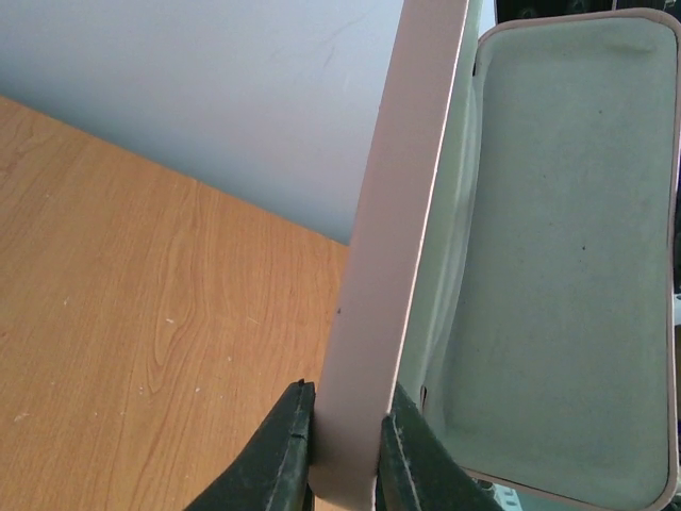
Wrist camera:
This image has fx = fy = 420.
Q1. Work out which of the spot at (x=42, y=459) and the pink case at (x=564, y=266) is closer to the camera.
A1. pink case at (x=564, y=266)

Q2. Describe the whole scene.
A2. Two black gripper fingers reach in from the bottom and pinch a pink, rounded-edged case that stands open, showing its pale grey-green inside. To the left is a brown wood-grain surface with small light specks on it, and a plain pale grey-white surface lies beyond it. Some dark and light objects are partly visible behind the case at the right.

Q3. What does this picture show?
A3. A black gripper holds the edge of an open pink case with a pale grey-green interior, beside a wood-grain surface.

